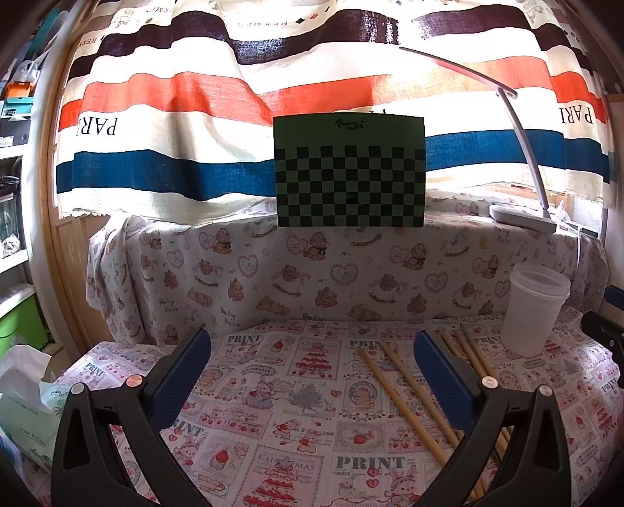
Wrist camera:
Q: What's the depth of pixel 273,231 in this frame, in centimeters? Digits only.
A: 30
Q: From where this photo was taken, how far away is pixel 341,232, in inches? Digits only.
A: 12
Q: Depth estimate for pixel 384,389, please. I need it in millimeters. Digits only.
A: 208
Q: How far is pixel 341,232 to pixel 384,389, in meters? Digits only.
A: 0.19
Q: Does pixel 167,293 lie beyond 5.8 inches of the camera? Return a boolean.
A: True
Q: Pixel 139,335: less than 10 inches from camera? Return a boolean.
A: False
